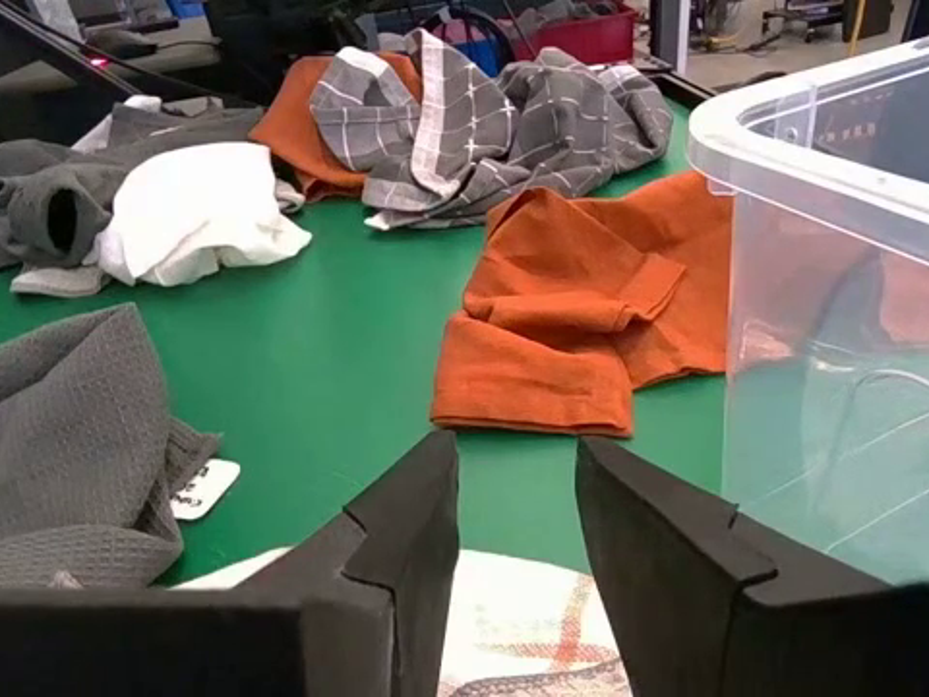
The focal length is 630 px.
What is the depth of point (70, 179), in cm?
43.6
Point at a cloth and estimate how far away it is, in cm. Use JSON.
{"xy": [6, 484], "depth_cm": 25.0}
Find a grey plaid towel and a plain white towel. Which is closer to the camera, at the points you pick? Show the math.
Grey plaid towel: at (554, 126), depth ≈ 48.3 cm
Plain white towel: at (196, 223), depth ≈ 43.6 cm
Compare the depths: 43.6 < 48.3
Closer to the camera: plain white towel
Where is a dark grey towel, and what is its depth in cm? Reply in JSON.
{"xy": [20, 206], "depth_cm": 43.9}
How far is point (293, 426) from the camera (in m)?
0.317
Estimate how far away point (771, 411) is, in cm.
20.7
